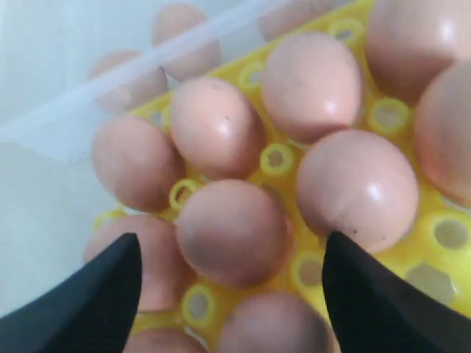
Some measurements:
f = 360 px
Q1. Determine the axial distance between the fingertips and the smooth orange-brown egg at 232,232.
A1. Approx. 0.4 inches

